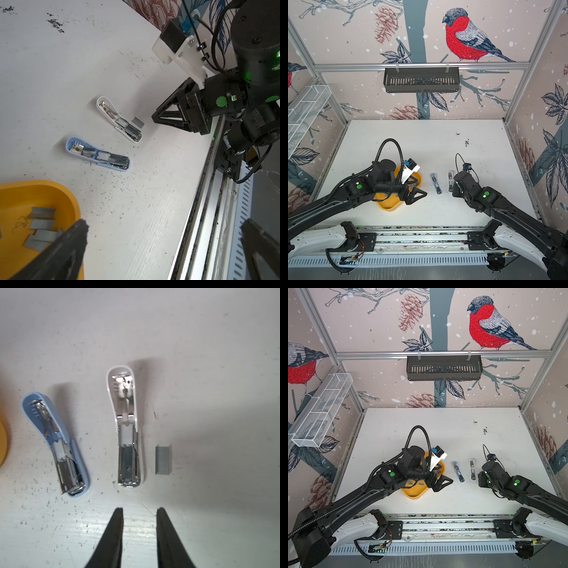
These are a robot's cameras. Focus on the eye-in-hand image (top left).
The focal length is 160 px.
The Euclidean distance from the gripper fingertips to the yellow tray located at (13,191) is 20.0 cm.
